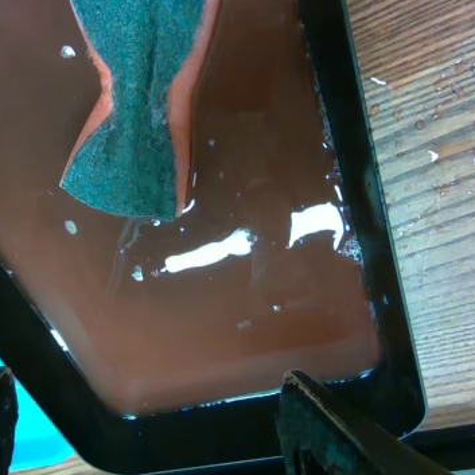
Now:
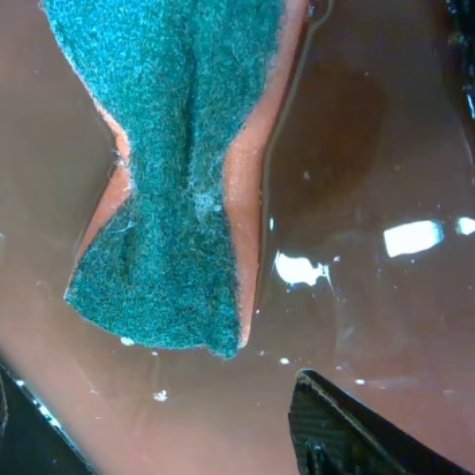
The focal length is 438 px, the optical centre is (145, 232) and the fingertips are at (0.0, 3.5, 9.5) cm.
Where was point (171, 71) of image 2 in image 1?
[143, 31]
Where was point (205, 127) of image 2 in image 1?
[159, 66]
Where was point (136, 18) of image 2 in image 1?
out of view
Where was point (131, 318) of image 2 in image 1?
[108, 193]
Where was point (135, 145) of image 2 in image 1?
[118, 76]
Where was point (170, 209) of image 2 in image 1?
[138, 116]
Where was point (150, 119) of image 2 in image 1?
[130, 58]
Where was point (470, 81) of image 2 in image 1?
[308, 52]
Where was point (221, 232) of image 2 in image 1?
[166, 137]
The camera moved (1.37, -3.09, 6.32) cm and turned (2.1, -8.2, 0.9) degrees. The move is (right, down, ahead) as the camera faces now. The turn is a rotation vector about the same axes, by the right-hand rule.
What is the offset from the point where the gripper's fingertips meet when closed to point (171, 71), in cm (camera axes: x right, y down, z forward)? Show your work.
In image 1: (143, 31)
Lens distortion: small
Corrected for the turn = (143, 31) rotated by (-2.1, 8.2, -0.9) degrees = (203, 48)
Shift in x = 203 - 171 = 32 px
Pixels from centre = 203 - 145 = 58 px
Depth = (focal length * move right - pixels from centre * move ahead) / shift = (438 * 1.37 - 58 * 6.32) / 32 = (600.06 - 366.56) / 32 = 233.5 / 32 = 7.3 cm
Right of the camera = (x - centre x) * depth / focal length = (171 - 145) * 7.3 / 438 = 0.4 cm
Down from the camera = (y - centre y) * depth / focal length = (71 - 232) * 7.3 / 438 = -2.7 cm
From the fingertips = (right, down, depth) - fingertips = (0.4, -2.7, 7.3) - (0.0, 3.5, 9.5) = (0.4, -6.2, -2.2) cm
Between the fingers? no
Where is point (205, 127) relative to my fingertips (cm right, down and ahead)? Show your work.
In image 1: (159, 66)
Lens distortion: small
Corrected for the turn = (159, 66) rotated by (-2.1, 8.2, -0.9) degrees = (219, 81)
Shift in y = 81 - 127 = -46 px
Pixels from centre = 81 - 232 = -151 px
Depth = (focal length * move down - pixels from centre * move ahead) / shift = (438 * (-3.09) - (-151) * 6.32) / (-46) = (-1353.42 - (-954.32)) / (-46) = -399.1 / (-46) = 8.7 cm
Right of the camera = (x - centre x) * depth / focal length = (205 - 145) * 8.7 / 438 = 1.2 cm
Down from the camera = (y - centre y) * depth / focal length = (127 - 232) * 8.7 / 438 = -2.1 cm
From the fingertips = (right, down, depth) - fingertips = (1.2, -2.1, 8.7) - (0.0, 3.5, 9.5) = (1.2, -5.6, -0.8) cm
Between the fingers? no
